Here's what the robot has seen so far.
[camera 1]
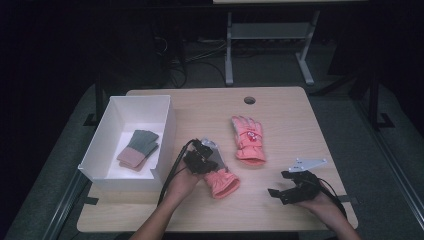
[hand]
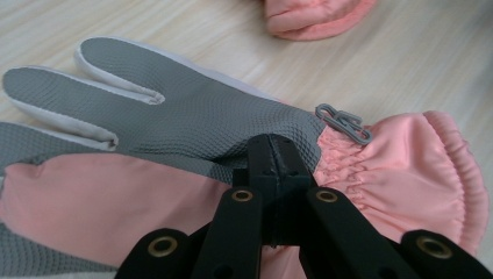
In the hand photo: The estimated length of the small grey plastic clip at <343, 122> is 3 centimetres.
